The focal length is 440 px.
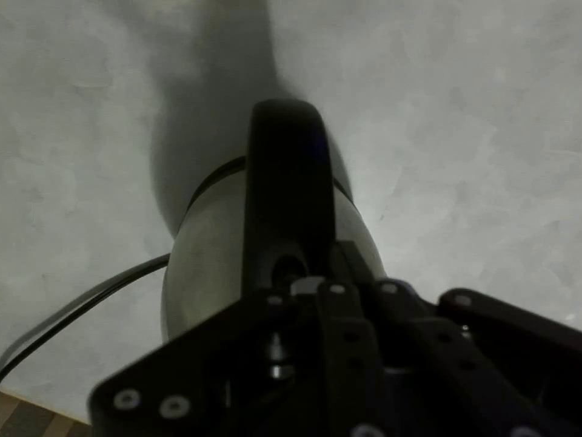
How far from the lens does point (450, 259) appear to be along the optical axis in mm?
433

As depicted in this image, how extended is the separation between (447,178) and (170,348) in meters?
0.352

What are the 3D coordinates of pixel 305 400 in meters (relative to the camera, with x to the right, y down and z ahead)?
(0.003, 0.036, 0.088)

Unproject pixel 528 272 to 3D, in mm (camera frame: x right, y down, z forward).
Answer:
(226, 52, 443)

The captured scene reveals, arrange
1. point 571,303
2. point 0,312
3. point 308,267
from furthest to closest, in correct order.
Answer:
point 571,303, point 0,312, point 308,267

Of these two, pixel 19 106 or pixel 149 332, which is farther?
pixel 149 332

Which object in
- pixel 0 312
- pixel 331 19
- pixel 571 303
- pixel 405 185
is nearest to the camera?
pixel 331 19

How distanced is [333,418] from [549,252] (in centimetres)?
43.2

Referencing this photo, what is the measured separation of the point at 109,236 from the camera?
0.404 metres

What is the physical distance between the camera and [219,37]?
0.350 metres

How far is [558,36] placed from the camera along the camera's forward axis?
0.367 metres

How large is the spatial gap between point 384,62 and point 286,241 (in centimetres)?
24.9

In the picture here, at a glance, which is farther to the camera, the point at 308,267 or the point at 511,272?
the point at 511,272

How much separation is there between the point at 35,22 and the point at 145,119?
109mm

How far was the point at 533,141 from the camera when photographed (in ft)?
1.296

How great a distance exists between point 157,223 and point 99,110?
0.110m

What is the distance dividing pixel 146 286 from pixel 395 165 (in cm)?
26.0

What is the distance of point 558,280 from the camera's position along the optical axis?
44.8cm

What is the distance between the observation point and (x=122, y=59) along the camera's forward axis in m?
0.350

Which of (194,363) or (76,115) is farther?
(76,115)

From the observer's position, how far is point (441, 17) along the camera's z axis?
1.168 feet

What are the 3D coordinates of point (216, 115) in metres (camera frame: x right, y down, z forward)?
(-0.063, -0.087, 0.370)

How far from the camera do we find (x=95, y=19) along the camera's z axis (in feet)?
1.111
